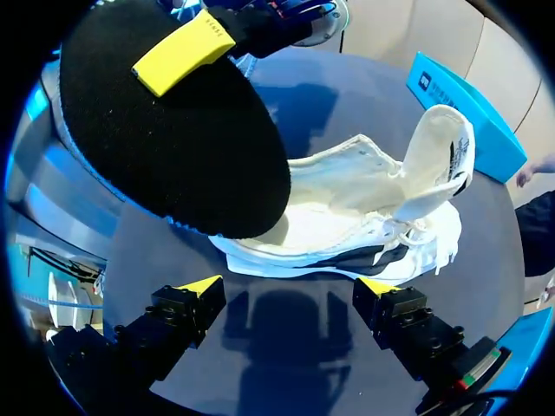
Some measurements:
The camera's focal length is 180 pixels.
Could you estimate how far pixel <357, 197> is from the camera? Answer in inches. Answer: 6.1 in.
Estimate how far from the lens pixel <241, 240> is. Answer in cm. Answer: 11.5 cm.
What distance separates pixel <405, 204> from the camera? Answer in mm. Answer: 74 mm.
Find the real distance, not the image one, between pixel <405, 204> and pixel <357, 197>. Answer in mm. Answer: 82 mm.
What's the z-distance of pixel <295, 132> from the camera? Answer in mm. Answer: 276 mm.
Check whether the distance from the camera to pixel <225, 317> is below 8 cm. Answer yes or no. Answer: No.
